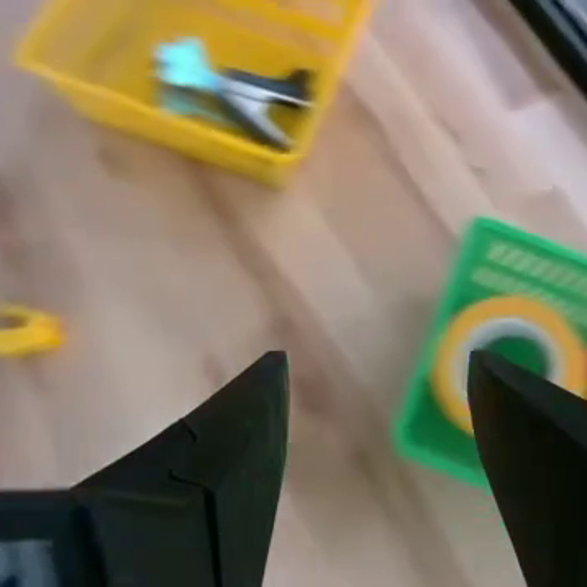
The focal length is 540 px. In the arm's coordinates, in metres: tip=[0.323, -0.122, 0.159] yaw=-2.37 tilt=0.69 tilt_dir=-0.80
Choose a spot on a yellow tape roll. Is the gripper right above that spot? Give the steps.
Yellow tape roll: at (504, 317)
Going straight down, the gripper lands at: (360, 436)
Offset right in the image ≈ 0.063 m
Offset up in the image ≈ 0.048 m
Image right, in the arm's axes = (cos(yaw), sin(yaw)) = (cos(-2.37), sin(-2.37)) = (-0.717, -0.697)
Image up, in the arm's axes = (-sin(yaw), cos(yaw)) = (0.697, -0.717)
Move = offset right · image right + offset up · image up = 0.063 · (-0.717, -0.697) + 0.048 · (0.697, -0.717) = (-0.012, -0.078) m
Goal = tip + move = (0.323, -0.122) + (-0.012, -0.078) = (0.311, -0.200) m
Distance to move = √((-0.012)² + (-0.078)²) = 0.079 m
Lined up (within 0.02 m)? 0.079 ≥ 0.02, so no
